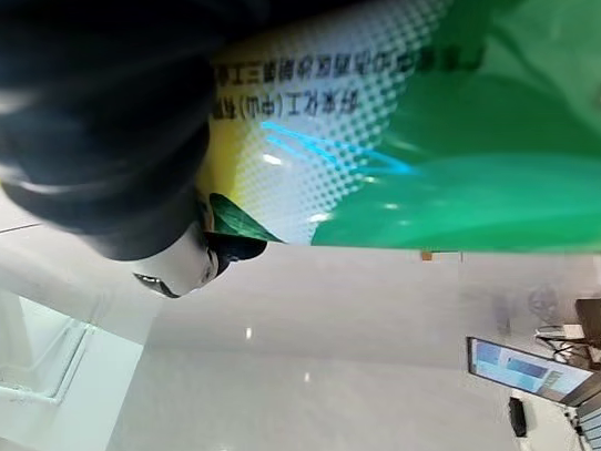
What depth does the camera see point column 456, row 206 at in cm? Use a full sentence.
The camera sees point column 456, row 206 at a depth of 7.9 cm.
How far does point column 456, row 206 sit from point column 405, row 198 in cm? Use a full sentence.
The straight-line distance between point column 405, row 198 and point column 456, row 206 is 1.1 cm.
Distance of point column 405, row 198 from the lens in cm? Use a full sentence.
From the viewpoint of this photo, point column 405, row 198 is 7.9 cm away.
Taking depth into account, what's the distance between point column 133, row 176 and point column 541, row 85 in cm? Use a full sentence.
The real-world distance between point column 133, row 176 and point column 541, row 85 is approximately 7.0 cm.
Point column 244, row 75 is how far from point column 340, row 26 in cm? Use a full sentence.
A string stretched from point column 340, row 26 to point column 244, row 75 would measure 2.1 cm.
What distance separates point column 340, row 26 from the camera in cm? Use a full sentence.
In camera coordinates, point column 340, row 26 has a depth of 7.1 cm.
